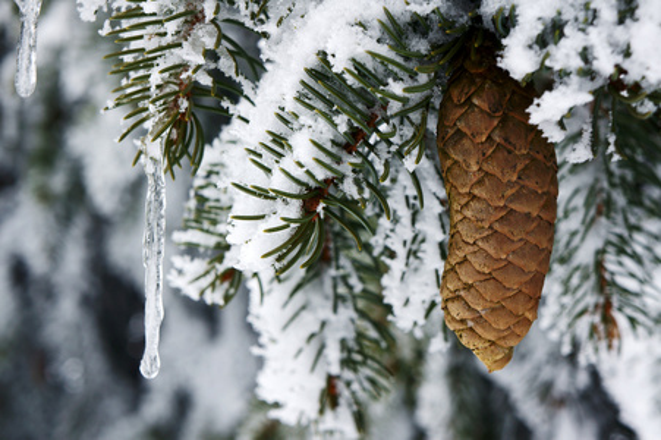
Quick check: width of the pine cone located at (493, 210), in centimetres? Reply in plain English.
In reality, the pine cone located at (493, 210) is 3.5 centimetres wide.
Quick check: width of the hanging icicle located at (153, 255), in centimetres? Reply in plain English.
In reality, the hanging icicle located at (153, 255) is 0.7 centimetres wide.
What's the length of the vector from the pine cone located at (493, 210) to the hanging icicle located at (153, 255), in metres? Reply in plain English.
The distance separating the pine cone located at (493, 210) and the hanging icicle located at (153, 255) is roughly 0.143 metres.
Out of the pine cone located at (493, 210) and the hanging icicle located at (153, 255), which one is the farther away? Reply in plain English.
Between the pine cone located at (493, 210) and the hanging icicle located at (153, 255), the object deeper in the scene is the hanging icicle.
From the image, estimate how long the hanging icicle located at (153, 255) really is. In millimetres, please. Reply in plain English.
In the real world, the longest dimension of the hanging icicle located at (153, 255) is about 97 millimetres.
